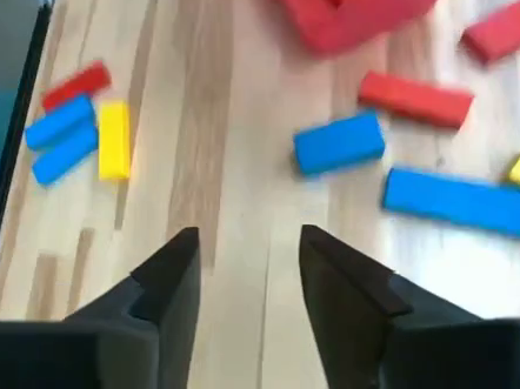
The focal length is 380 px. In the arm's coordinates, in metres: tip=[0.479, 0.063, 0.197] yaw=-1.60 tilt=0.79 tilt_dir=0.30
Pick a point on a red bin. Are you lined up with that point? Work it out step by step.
Red bin: at (359, 2)
Where the gripper would land, going straight down: (307, 296)
Offset right in the picture ≈ 0.060 m
Offset up in the picture ≈ 0.188 m
Picture right, in the arm's axes = (cos(yaw), sin(yaw)) = (cos(-1.60), sin(-1.60)) = (-0.029, -1.000)
Picture up, in the arm's axes = (-sin(yaw), cos(yaw)) = (1.000, -0.029)
Move = offset right · picture right + offset up · picture up = 0.060 · (-0.029, -1.000) + 0.188 · (1.000, -0.029) = (0.186, -0.065) m
New position = tip + move = (0.479, 0.063) + (0.186, -0.065) = (0.665, -0.002) m
Distance to move = √(0.186² + (-0.065)²) = 0.197 m
Lined up (within 0.02 m)? 0.197 ≥ 0.02, so no
